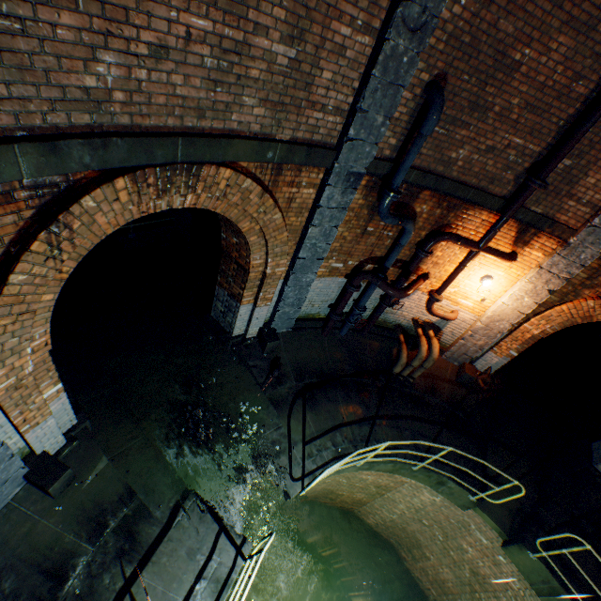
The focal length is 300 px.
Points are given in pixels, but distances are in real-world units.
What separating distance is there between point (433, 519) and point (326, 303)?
22.2ft

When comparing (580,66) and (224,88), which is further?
(580,66)

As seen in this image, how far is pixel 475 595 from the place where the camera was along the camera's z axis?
26.2 ft

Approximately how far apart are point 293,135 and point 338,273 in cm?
347

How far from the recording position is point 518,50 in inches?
174

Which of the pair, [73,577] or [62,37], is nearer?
[62,37]

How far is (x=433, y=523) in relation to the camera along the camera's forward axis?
846 cm

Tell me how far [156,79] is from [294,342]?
19.9 ft

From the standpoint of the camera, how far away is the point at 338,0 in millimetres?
3291

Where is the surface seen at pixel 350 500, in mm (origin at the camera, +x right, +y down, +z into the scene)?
(1635, 6526, 9781)

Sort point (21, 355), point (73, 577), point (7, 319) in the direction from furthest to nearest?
point (73, 577)
point (21, 355)
point (7, 319)

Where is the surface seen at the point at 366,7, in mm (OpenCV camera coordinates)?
(769, -3399, 3492)

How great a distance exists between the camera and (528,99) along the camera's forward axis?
491 centimetres

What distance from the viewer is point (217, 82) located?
313 centimetres

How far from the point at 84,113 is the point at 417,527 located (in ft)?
38.6

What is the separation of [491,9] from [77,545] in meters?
9.26

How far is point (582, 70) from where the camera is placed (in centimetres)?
466

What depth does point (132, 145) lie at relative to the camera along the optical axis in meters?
2.83

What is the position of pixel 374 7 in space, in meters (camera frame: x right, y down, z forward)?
(0.86, -3.43, 3.53)

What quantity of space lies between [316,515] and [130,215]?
485 inches

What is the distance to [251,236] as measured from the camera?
16.9 feet

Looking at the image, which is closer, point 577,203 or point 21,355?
point 21,355

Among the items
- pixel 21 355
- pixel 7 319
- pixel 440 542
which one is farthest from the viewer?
pixel 440 542
